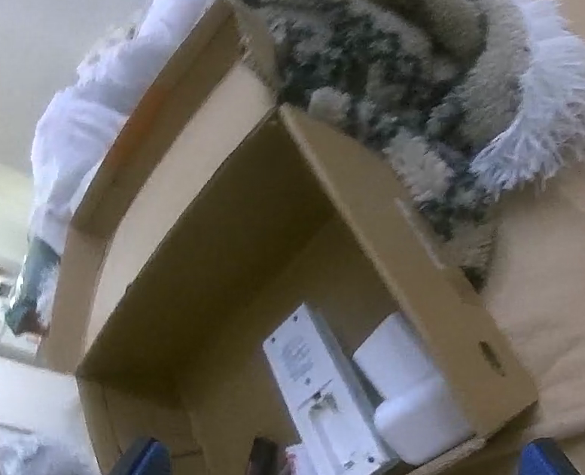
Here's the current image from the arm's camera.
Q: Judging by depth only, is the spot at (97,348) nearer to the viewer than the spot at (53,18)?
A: yes
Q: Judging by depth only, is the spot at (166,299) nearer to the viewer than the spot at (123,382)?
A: yes
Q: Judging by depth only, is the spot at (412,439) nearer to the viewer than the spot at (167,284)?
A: yes
